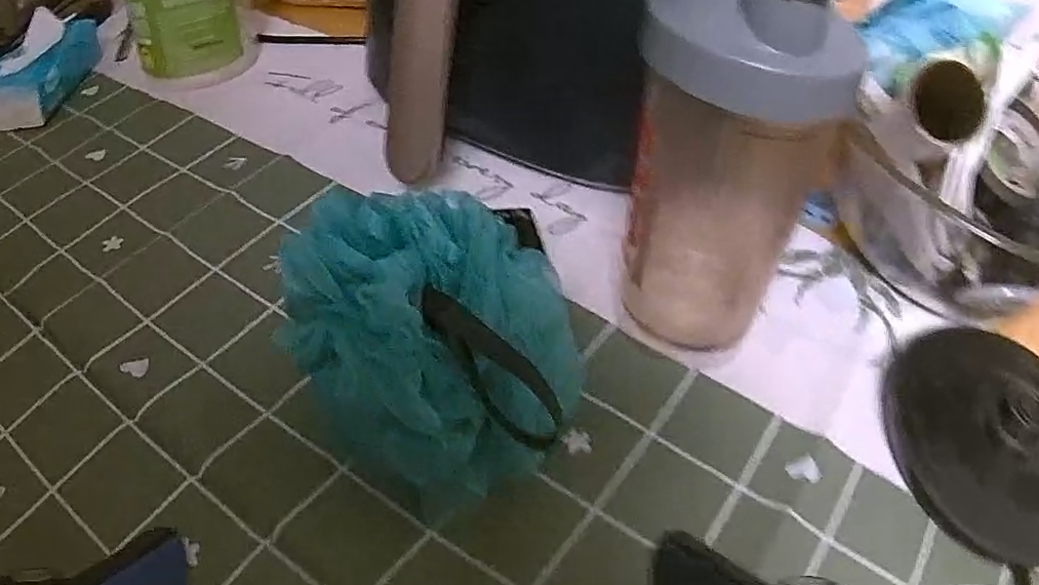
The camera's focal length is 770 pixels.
<question>Cropping in from just one edge, from which edge, top or bottom, would the shaker bottle near (735, 153) survive longer than the pouf?</question>
<answer>bottom</answer>
<question>Which of the pouf or the shaker bottle near (735, 153) does not have the other one to its left, from the camera's view?</question>
<answer>the pouf</answer>
<question>If the pouf is struck on the side facing away from the shaker bottle near (735, 153), which way does it get knocked from the camera's view, left or right?</question>
<answer>right</answer>
